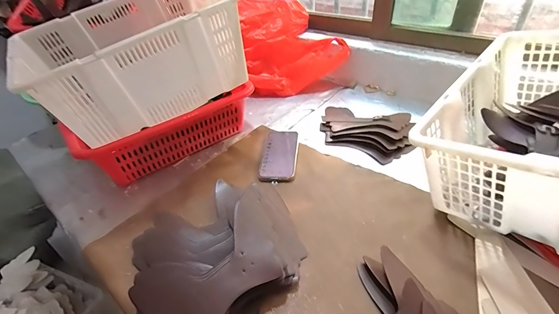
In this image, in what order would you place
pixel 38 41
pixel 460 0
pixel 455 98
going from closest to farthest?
pixel 455 98, pixel 38 41, pixel 460 0

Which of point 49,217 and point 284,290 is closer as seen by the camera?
point 284,290

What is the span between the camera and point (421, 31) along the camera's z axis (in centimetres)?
77.0

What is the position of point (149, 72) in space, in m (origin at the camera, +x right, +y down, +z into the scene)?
(-0.224, -0.146, 0.501)

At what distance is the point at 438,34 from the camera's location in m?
0.75

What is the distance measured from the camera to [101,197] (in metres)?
0.59

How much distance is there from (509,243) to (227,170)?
19.72 inches

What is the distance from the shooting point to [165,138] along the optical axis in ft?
1.96

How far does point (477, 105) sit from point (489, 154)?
8.94 inches

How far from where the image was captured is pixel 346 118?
2.381ft

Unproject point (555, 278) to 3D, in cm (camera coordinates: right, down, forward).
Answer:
(37.8, 16.7, 40.0)

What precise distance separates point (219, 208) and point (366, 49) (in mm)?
610

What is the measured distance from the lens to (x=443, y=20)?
74.0cm

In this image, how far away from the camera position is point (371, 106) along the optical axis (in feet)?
2.56

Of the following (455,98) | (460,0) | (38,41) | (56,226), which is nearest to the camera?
(455,98)

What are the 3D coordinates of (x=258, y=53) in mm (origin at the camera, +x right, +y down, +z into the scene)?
(-64, -309, 871)

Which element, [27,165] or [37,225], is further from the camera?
[37,225]

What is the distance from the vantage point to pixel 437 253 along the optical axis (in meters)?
0.44

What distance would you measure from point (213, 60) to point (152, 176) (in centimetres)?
28.2

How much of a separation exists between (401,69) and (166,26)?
61.2 centimetres

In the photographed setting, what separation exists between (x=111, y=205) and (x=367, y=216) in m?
0.49

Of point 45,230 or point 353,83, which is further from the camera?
point 45,230

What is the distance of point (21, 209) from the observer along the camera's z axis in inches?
45.33
